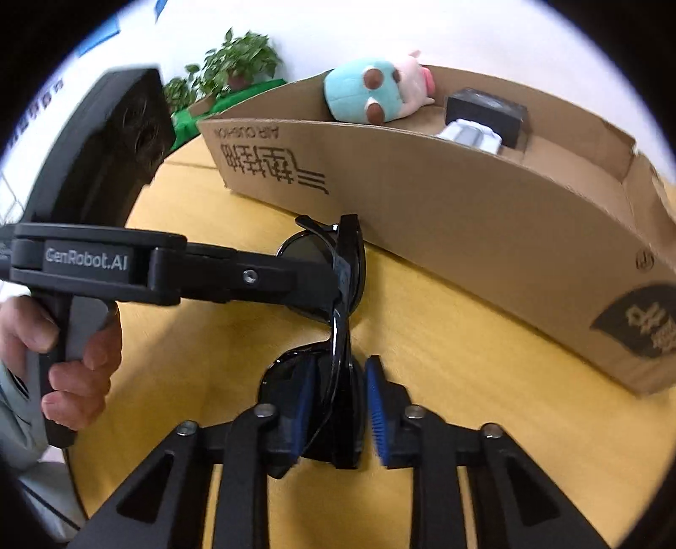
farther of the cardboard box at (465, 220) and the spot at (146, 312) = spot at (146, 312)
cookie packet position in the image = No cookie packet in view
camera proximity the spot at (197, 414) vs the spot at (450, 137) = spot at (197, 414)
